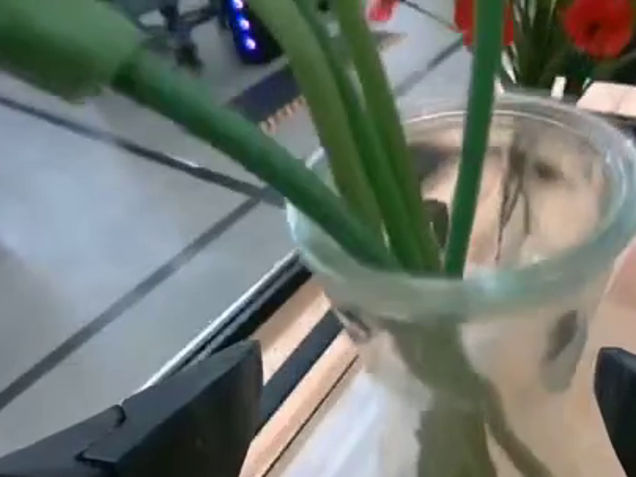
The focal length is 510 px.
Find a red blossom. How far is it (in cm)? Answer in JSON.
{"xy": [605, 32], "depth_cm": 24.2}
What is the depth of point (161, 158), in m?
2.493
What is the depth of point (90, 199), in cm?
232.1
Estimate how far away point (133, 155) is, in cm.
256.3
